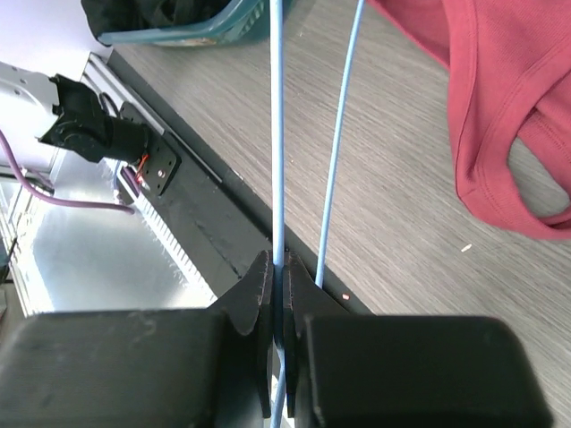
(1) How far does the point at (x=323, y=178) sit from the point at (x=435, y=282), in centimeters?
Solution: Around 14.4 cm
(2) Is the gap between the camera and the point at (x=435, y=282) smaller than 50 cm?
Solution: Yes
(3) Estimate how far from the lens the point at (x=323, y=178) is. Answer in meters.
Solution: Around 0.357 m
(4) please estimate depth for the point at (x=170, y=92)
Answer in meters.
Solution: Around 0.532 m
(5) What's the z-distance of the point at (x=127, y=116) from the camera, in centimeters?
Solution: Around 58.9 cm
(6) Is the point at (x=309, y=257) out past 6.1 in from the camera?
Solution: Yes
